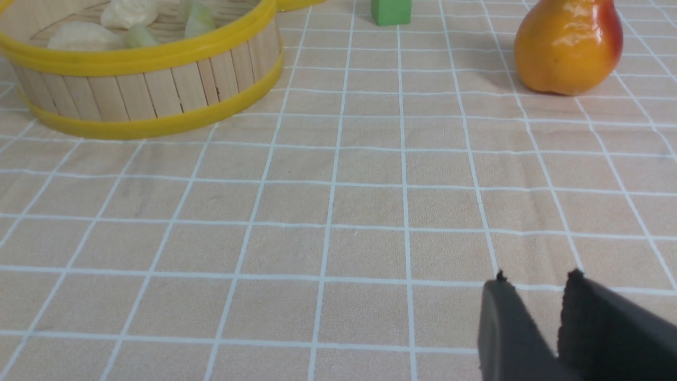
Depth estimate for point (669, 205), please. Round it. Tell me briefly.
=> 12 in, roughly.
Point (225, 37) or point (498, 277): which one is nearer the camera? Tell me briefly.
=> Point (498, 277) is closer to the camera.
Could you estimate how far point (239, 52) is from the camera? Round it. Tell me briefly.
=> I'd say 15 in.
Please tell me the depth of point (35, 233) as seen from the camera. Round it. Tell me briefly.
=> I'd estimate 12 in.
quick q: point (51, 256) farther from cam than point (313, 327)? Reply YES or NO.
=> YES
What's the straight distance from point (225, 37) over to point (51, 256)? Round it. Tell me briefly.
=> roughly 8 in
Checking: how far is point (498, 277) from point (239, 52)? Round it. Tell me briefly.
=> It comes to 10 in.
